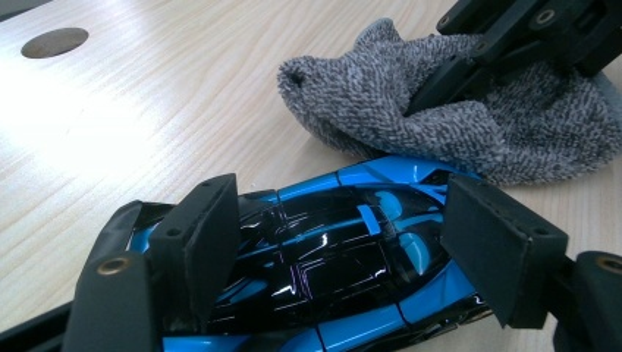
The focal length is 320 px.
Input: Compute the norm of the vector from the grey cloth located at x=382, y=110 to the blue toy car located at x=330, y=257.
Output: Approximately 6.5 cm
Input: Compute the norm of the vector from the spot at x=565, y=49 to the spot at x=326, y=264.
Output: Approximately 11.1 cm
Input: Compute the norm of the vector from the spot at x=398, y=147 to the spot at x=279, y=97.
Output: Approximately 10.4 cm
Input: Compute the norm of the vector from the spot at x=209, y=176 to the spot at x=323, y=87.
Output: Approximately 7.4 cm
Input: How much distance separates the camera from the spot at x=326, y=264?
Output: Approximately 8.5 cm
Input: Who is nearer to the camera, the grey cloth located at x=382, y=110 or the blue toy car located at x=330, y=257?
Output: The blue toy car
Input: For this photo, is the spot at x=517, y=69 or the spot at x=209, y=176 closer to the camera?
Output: The spot at x=517, y=69
